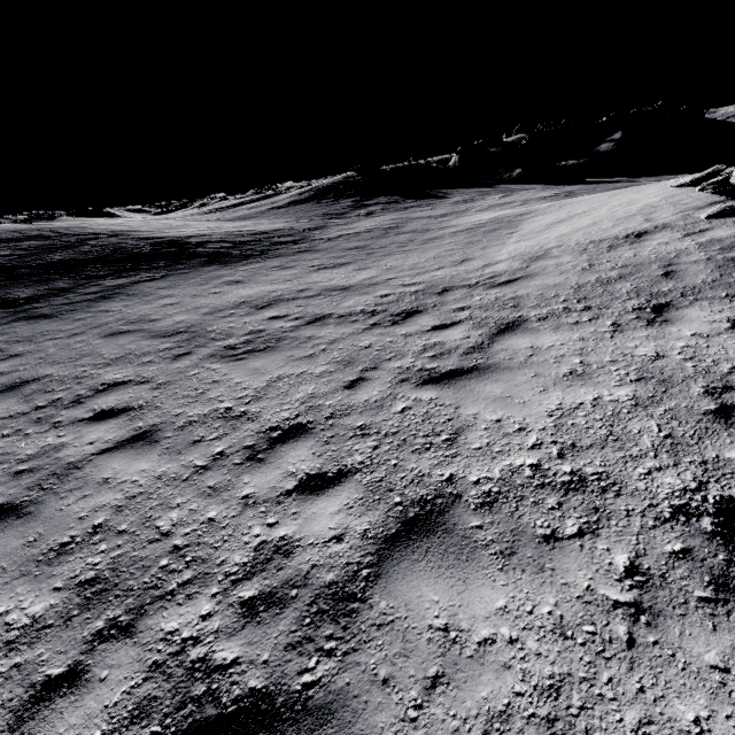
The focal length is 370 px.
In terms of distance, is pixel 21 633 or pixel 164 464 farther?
pixel 164 464

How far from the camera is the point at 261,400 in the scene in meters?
5.46

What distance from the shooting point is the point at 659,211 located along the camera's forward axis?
31.8ft

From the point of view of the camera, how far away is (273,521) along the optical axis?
3.44m

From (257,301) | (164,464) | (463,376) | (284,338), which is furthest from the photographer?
(257,301)

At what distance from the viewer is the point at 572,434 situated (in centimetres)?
362

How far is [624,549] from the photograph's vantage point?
101 inches

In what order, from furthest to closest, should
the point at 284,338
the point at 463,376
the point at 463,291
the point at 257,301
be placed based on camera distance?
the point at 257,301, the point at 463,291, the point at 284,338, the point at 463,376

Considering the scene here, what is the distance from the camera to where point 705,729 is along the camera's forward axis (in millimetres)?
1768

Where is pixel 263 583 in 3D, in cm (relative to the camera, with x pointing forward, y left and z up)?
(289, 82, -171)

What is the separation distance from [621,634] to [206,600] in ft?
9.35

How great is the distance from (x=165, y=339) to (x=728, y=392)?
949 cm

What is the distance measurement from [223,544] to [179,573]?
1.25 feet

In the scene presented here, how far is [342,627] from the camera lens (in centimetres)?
250

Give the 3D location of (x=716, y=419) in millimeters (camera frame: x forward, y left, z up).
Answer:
(3410, -3234, -485)

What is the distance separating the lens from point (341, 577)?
2.81m

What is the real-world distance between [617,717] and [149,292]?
14019mm

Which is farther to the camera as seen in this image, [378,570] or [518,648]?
[378,570]

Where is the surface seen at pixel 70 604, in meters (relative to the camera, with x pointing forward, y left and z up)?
(3.00, 2.42, -1.93)

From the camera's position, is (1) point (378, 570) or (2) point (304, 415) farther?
(2) point (304, 415)

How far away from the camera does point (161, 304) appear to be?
35.4 ft

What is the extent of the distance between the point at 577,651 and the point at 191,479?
3.80 meters

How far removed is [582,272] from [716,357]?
12.1ft
